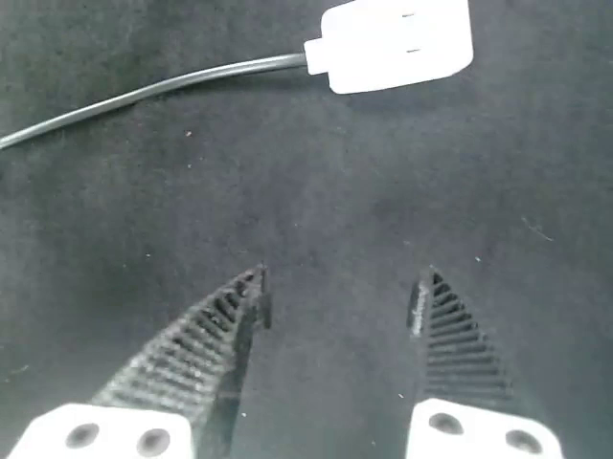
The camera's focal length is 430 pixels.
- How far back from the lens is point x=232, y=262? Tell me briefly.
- It's about 0.181m away.
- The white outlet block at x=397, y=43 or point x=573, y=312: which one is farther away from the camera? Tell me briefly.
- point x=573, y=312
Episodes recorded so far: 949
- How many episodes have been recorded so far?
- 949 episodes
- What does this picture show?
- An open gripper with ribbed fingers is over a dark surface where a white slotted block with a grey cable lies.
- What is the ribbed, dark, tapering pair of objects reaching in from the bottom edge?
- Gripper fingers
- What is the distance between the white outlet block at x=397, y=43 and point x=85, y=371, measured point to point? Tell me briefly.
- Estimated: 0.184m.
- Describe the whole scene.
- Two dark, ribbed gripper fingers with white mounts reach in from the bottom of the view over a dark, speckled surface. Near the top lies a white block with slots, with a grey cable running from it to the left edge. The space between the fingers is empty.
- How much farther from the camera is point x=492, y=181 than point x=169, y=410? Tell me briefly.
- About 0.093m.
